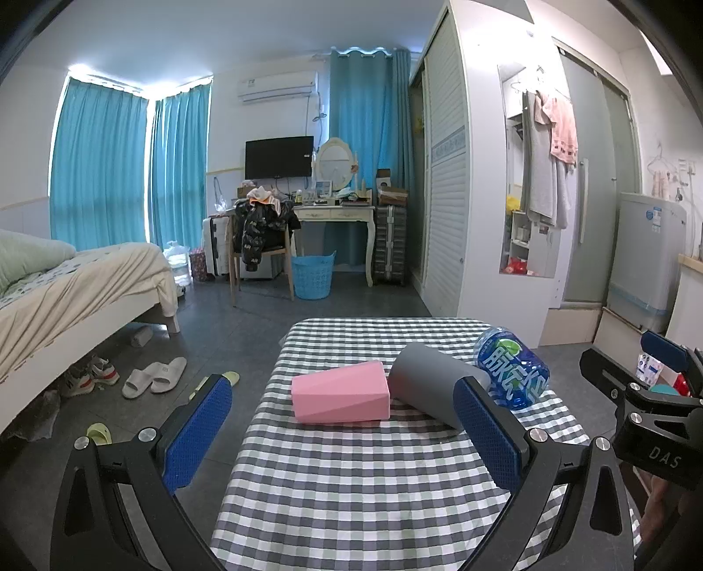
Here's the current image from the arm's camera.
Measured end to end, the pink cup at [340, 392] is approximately 9.5 centimetres.
